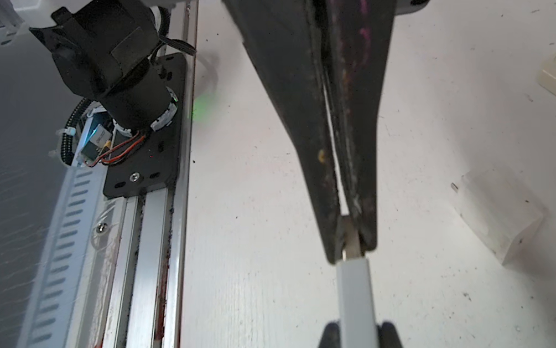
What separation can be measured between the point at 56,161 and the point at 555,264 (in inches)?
20.20

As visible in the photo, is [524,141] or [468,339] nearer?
[468,339]

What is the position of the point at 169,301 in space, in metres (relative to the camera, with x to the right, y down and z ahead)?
(-0.085, 0.097, 0.354)

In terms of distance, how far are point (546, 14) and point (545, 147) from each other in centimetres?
20.6

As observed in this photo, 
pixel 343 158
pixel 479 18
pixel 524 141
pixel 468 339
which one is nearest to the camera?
pixel 343 158

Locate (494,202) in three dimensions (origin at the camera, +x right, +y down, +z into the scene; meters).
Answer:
(0.160, 0.020, 0.253)

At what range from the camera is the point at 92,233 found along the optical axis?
41.1 centimetres

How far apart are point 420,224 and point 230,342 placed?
0.580 feet

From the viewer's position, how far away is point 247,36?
83mm

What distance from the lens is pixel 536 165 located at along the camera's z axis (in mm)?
308

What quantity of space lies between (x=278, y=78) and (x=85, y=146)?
434 mm

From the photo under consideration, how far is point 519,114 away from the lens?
1.116ft

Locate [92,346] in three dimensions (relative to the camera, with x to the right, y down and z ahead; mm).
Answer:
(-139, 124, 349)

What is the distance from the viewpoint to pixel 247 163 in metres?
0.41

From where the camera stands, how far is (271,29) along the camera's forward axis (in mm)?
82

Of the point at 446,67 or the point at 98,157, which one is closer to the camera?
the point at 446,67

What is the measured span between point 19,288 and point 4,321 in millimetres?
25

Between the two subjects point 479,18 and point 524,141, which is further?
point 479,18

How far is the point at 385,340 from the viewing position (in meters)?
0.09

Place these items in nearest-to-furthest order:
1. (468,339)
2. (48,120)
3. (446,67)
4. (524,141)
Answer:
(468,339), (524,141), (446,67), (48,120)

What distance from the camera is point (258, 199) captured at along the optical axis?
0.38m

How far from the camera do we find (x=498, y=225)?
9.79 inches
